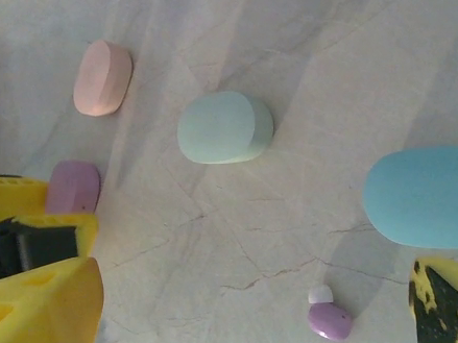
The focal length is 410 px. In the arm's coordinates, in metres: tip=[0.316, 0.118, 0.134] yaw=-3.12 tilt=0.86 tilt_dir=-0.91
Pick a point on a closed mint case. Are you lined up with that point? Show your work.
Closed mint case: pixel (224, 127)
Spot straight below the gripper: (390, 244)
Offset right in the picture ≈ -0.086 m
Offset up in the picture ≈ 0.060 m
Picture right, in the arm's axes = (cos(yaw), sin(yaw)) = (cos(-3.12), sin(-3.12)) = (-1.000, -0.022)
Picture up, in the arm's axes = (-sin(yaw), cos(yaw)) = (0.022, -1.000)
Move = offset right · picture right + offset up · picture up = -0.086 · (-1.000, -0.022) + 0.060 · (0.022, -1.000) = (0.087, -0.058) m
Goal = tip + move = (0.316, 0.118) + (0.087, -0.058) = (0.403, 0.060) m
Length of the move = √(0.087² + (-0.058)²) = 0.105 m
Lined up (within 0.02 m)? 0.105 ≥ 0.02, so no
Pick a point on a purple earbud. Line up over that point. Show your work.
Purple earbud: pixel (330, 322)
Spot straight below the gripper: (390, 244)
Offset right in the picture ≈ -0.035 m
Offset up in the picture ≈ -0.038 m
Picture right, in the arm's axes = (cos(yaw), sin(yaw)) = (cos(-3.12), sin(-3.12)) = (-1.000, -0.022)
Picture up, in the arm's axes = (-sin(yaw), cos(yaw)) = (0.022, -1.000)
Move = offset right · picture right + offset up · picture up = -0.035 · (-1.000, -0.022) + (-0.038) · (0.022, -1.000) = (0.034, 0.039) m
Goal = tip + move = (0.316, 0.118) + (0.034, 0.039) = (0.350, 0.157) m
Length of the move = √(0.034² + 0.039²) = 0.052 m
Lined up before the move (within 0.02 m)? 0.052 ≥ 0.02, so no
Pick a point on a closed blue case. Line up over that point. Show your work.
Closed blue case: pixel (441, 197)
Spot straight below the gripper: (390, 244)
Offset right in the picture ≈ 0.022 m
Offset up in the picture ≈ 0.019 m
Picture right, in the arm's axes = (cos(yaw), sin(yaw)) = (cos(-3.12), sin(-3.12)) = (-1.000, -0.022)
Picture up, in the arm's axes = (-sin(yaw), cos(yaw)) = (0.022, -1.000)
Move = offset right · picture right + offset up · picture up = 0.022 · (-1.000, -0.022) + 0.019 · (0.022, -1.000) = (-0.022, -0.019) m
Goal = tip + move = (0.316, 0.118) + (-0.022, -0.019) = (0.294, 0.099) m
Length of the move = √((-0.022)² + (-0.019)²) = 0.029 m
Lined up before the move (within 0.02 m)? 0.029 ≥ 0.02, so no
